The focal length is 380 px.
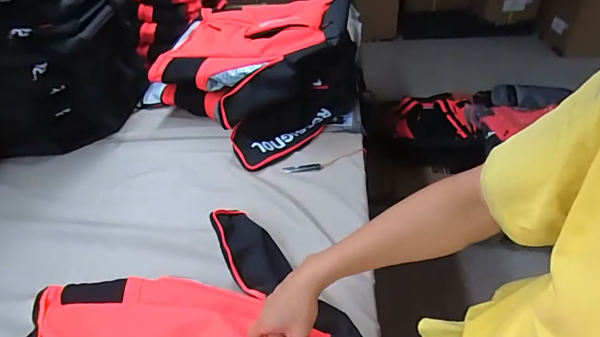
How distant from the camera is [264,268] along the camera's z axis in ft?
2.17

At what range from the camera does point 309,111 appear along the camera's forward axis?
42.47 inches

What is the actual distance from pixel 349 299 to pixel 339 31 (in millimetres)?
683

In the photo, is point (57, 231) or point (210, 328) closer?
point (210, 328)

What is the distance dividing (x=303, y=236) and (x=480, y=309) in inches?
16.18

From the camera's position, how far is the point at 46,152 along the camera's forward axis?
1.10 meters

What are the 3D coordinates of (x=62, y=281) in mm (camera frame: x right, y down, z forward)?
(-482, 230, 761)

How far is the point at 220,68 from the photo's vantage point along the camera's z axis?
104.4 centimetres

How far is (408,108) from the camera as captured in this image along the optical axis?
2025 mm

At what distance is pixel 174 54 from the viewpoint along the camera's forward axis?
1.12 meters

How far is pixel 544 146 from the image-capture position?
0.34 m

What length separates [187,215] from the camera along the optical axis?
2.919 ft

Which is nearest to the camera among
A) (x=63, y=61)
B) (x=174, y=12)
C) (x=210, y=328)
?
(x=210, y=328)

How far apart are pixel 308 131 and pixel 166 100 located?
0.45 metres

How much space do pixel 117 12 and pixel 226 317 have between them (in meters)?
0.97

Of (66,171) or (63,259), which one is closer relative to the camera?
(63,259)

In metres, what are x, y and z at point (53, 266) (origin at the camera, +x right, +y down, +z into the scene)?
(-0.517, 0.207, 0.786)

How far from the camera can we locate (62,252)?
2.672 ft

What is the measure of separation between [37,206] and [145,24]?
73.5cm

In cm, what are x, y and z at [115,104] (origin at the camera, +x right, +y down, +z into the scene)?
(-54.1, -18.7, 110.1)

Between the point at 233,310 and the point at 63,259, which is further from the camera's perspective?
the point at 63,259

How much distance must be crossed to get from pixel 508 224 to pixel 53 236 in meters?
0.91

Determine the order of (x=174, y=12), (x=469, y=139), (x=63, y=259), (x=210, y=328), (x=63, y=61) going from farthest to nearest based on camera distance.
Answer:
(x=469, y=139) → (x=174, y=12) → (x=63, y=61) → (x=63, y=259) → (x=210, y=328)
